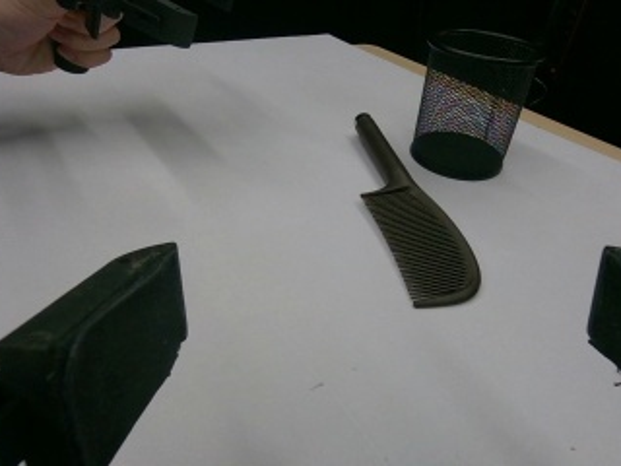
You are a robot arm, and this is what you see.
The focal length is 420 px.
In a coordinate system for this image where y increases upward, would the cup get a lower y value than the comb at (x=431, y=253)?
no
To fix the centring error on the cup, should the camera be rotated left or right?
right
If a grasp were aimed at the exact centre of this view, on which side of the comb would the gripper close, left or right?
left
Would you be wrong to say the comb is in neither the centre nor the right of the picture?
yes
